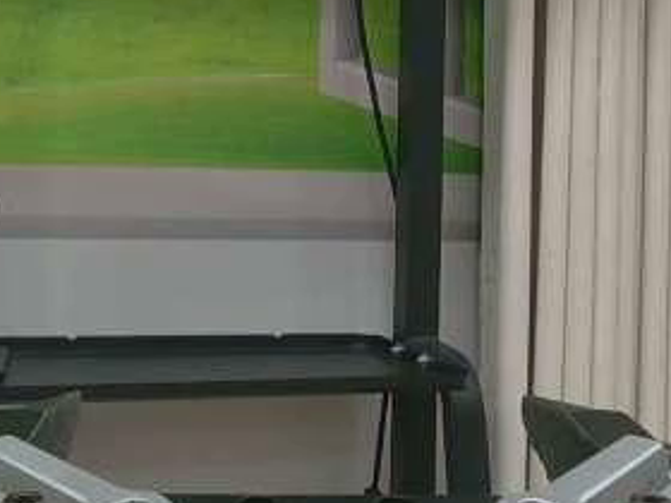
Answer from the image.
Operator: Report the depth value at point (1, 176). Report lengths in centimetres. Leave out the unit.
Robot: 105.6
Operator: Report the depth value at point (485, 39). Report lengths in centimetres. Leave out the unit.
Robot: 119.6
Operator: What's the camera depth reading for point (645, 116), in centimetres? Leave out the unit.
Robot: 112.1
